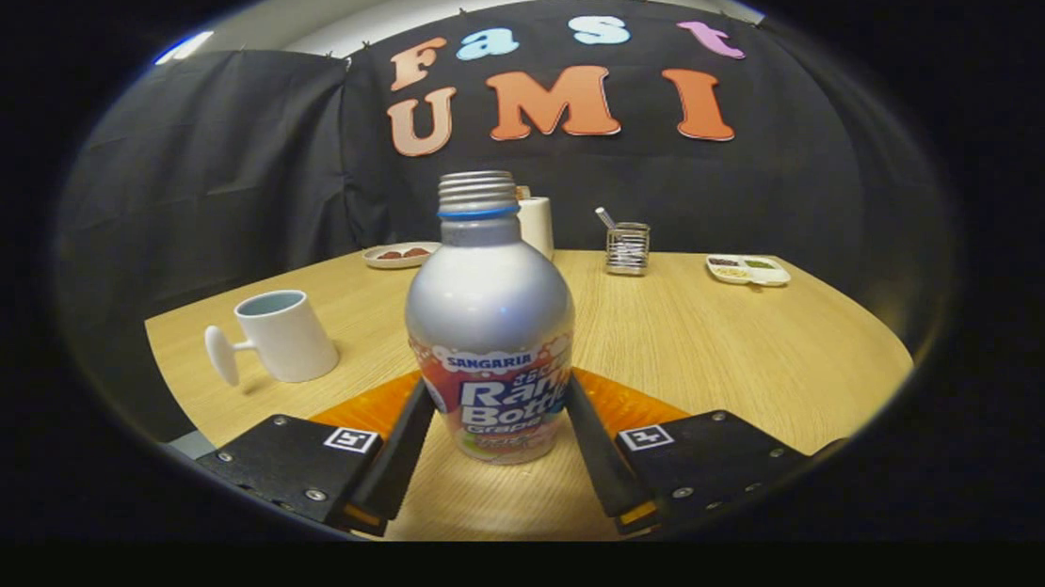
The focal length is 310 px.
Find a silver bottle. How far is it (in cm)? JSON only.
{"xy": [490, 321], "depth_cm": 9.4}
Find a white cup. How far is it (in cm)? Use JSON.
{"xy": [284, 334], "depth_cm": 22.4}
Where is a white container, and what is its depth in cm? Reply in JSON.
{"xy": [538, 226], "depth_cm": 54.7}
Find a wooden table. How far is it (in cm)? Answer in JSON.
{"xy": [727, 348], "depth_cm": 23.0}
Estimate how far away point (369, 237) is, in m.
1.040
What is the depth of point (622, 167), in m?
0.706
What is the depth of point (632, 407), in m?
0.097
